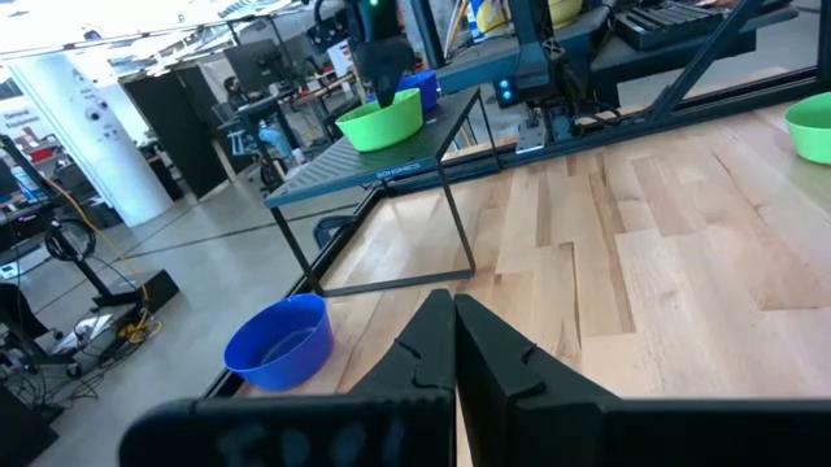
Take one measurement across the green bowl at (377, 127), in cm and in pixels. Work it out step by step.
True span ≈ 10.4 cm
Edge pixels: (346, 137), (421, 108)
Span in pixels = √((421 − 346)² + (137 − 108)²) = 80 px
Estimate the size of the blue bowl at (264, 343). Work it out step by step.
True span ≈ 11.4 cm
Edge pixels: (233, 370), (329, 322)
Span in pixels = √((329 − 233)² + (370 − 322)²) = 107 px
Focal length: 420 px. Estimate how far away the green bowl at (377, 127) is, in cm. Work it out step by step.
Distance from the camera = focal length × true span ÷ span in pixels = 420 × 10.4 ÷ 80 = 54.6 cm
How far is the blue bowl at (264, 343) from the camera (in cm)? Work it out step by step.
Distance from the camera = focal length × true span ÷ span in pixels = 420 × 11.4 ÷ 107 = 44.7 cm
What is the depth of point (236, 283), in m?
2.985
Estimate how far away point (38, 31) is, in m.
4.101
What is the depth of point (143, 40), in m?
4.468
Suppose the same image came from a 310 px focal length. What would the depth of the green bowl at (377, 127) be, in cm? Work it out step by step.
Distance from the camera = focal length × true span ÷ span in pixels = 310 × 10.4 ÷ 80 = 40.3 cm
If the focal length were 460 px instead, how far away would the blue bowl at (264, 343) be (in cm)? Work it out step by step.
Distance from the camera = focal length × true span ÷ span in pixels = 460 × 11.4 ÷ 107 = 49.0 cm
